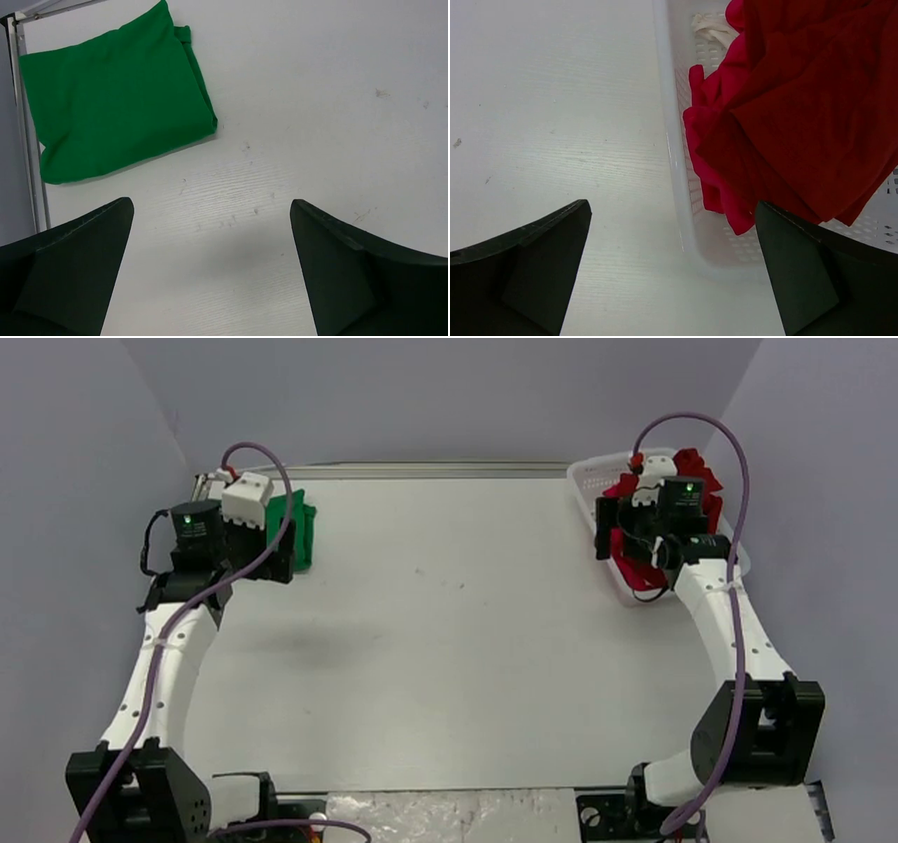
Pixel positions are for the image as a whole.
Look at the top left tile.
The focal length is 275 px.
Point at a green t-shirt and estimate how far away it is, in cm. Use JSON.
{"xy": [115, 98], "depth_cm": 35.7}
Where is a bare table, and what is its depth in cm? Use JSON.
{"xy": [336, 105], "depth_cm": 36.6}
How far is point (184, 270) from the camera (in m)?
0.35
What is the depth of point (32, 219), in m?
0.39
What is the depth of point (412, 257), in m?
0.07
